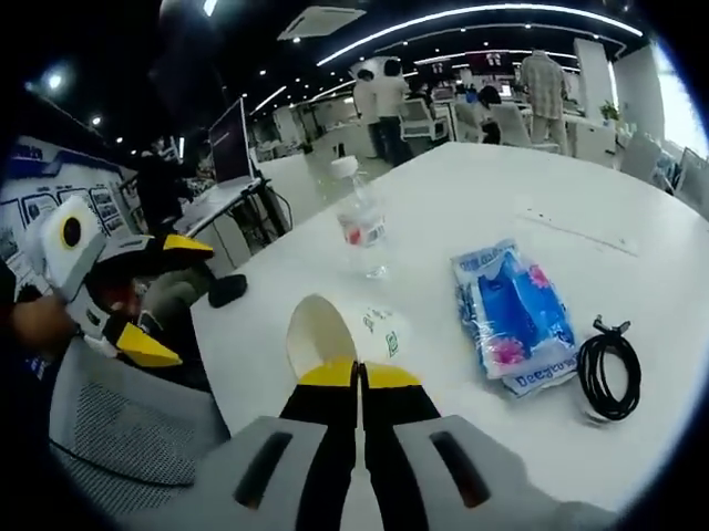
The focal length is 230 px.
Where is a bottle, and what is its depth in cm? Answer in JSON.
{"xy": [360, 218], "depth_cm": 29.1}
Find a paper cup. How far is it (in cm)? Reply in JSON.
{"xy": [334, 326], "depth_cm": 14.8}
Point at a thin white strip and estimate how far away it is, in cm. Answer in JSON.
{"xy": [281, 89], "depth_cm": 445.7}
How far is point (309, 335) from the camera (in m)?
0.162
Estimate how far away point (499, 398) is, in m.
0.164
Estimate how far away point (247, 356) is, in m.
0.287
